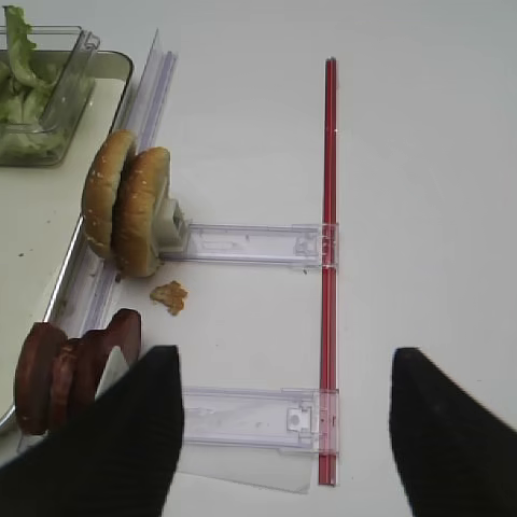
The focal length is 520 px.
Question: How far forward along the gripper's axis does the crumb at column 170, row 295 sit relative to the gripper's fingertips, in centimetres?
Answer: Roughly 23.8 centimetres

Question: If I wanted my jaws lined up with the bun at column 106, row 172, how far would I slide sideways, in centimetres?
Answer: Left: 10.9 centimetres

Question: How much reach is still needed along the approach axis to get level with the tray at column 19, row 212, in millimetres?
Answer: Roughly 302 millimetres

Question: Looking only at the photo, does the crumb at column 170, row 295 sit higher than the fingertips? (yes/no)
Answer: Yes

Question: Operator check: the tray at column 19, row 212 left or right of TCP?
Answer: Left

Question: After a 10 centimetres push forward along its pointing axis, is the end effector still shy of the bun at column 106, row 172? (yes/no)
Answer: Yes

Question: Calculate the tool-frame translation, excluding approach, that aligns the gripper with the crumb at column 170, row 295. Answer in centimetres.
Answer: Left: 8.2 centimetres; down: 10.0 centimetres

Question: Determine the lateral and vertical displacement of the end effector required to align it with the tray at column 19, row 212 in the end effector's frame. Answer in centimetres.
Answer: Left: 21.0 centimetres; down: 5.9 centimetres

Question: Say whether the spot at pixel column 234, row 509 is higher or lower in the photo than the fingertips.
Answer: Lower

